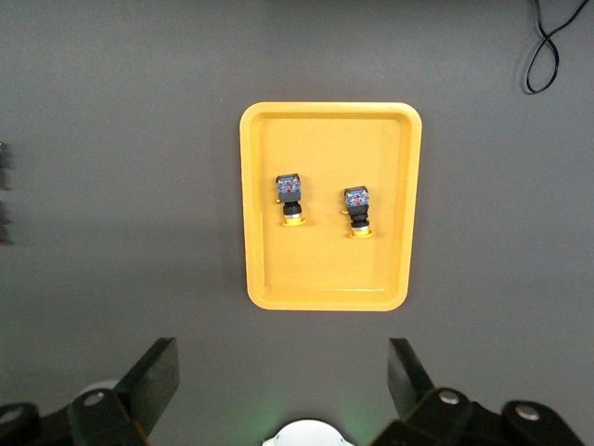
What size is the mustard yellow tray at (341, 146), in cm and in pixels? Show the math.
Actual size ≈ 33.2 cm
Opposite edges: (327, 310), (331, 104)
Apparent size = √((331 - 327)² + (310 - 104)²) = 206 px
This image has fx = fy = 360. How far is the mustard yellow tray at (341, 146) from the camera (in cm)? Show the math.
Depth = focal length · actual size / apparent size = 360 · 33.2 / 206 = 58.0 cm
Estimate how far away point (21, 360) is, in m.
0.695
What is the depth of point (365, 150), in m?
0.557
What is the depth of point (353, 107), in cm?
51.6
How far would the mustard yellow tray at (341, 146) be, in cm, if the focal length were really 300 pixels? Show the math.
Depth = focal length · actual size / apparent size = 300 · 33.2 / 206 = 48.3 cm
